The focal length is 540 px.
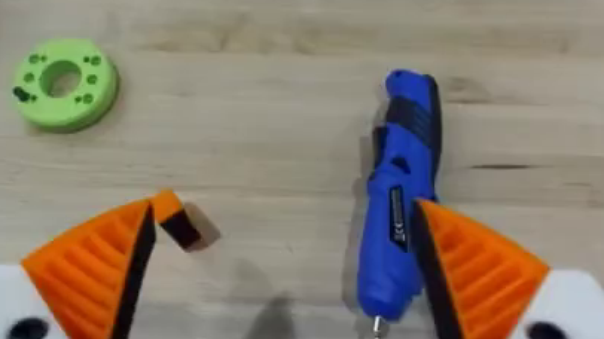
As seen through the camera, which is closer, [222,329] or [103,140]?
[222,329]

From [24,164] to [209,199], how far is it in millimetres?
168

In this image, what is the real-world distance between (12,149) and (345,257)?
1.007 feet

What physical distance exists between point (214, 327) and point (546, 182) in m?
0.296

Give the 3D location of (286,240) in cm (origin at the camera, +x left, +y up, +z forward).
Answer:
(1.3, -5.8, 44.4)

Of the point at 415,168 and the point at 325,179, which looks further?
the point at 325,179

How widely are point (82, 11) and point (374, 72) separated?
28.8cm

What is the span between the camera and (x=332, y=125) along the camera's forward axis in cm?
48.0

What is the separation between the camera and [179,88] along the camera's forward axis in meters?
0.493

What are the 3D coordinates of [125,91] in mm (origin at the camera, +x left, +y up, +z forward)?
(162, 72, 492)

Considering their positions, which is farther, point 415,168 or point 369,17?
point 369,17

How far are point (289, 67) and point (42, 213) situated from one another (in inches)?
9.88

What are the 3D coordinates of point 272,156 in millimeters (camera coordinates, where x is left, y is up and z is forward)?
(26, 11, 470)

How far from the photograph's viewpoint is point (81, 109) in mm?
462

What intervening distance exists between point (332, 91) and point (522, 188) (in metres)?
0.180

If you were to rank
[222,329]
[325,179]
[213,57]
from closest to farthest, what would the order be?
1. [222,329]
2. [325,179]
3. [213,57]

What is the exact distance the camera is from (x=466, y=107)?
0.486m

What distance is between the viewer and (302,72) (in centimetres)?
49.9

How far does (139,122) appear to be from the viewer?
1.578 feet

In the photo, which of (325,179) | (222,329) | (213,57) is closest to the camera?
(222,329)

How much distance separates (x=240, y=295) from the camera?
1.406 ft

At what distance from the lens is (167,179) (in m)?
0.462

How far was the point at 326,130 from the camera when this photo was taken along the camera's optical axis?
47.8 centimetres
